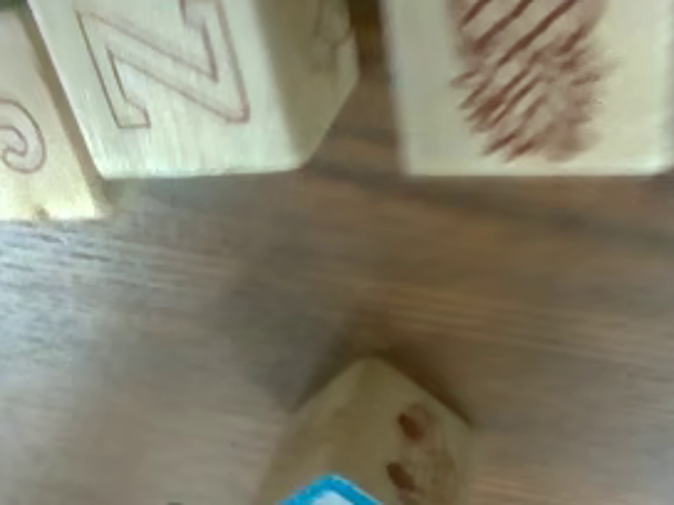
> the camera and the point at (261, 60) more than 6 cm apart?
yep
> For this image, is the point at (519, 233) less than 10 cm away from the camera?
nope
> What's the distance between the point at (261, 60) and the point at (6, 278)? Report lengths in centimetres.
10.2 cm
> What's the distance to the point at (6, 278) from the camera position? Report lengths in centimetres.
16.8 cm
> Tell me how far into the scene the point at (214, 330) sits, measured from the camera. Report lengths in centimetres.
16.1 cm
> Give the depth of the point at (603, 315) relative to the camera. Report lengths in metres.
0.135 m
